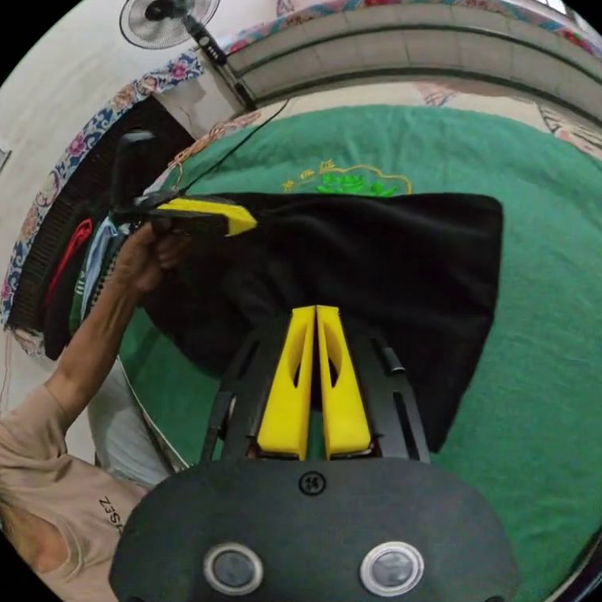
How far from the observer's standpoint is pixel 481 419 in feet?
0.515

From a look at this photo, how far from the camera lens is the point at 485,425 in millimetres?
152

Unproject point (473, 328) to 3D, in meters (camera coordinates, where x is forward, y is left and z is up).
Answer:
(0.188, -0.181, -0.026)

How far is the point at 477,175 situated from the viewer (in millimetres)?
255

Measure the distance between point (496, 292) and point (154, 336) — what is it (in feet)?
2.073

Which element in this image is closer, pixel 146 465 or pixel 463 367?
pixel 463 367

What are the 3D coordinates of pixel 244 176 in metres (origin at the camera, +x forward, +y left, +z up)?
(0.550, 0.157, 0.339)

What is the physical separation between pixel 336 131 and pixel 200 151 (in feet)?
2.401

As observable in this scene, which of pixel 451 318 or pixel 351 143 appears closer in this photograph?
pixel 451 318

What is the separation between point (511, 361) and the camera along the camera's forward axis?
0.163 metres

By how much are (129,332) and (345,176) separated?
67.4 cm

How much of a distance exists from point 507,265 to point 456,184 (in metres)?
0.155

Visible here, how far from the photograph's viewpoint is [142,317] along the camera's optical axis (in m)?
0.515

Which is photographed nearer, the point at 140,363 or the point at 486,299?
the point at 486,299

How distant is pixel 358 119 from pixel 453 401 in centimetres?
59.6

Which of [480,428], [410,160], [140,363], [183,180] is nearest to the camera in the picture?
[480,428]

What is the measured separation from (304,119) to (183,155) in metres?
0.747

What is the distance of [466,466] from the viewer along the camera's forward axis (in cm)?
14.3

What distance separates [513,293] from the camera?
0.607ft

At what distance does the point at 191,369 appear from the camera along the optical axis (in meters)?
0.357

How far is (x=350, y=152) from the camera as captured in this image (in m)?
0.393

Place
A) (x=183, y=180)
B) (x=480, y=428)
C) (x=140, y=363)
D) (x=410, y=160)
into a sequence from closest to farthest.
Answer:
1. (x=480, y=428)
2. (x=410, y=160)
3. (x=140, y=363)
4. (x=183, y=180)

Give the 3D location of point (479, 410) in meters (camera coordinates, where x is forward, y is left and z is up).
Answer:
(0.161, -0.182, -0.110)
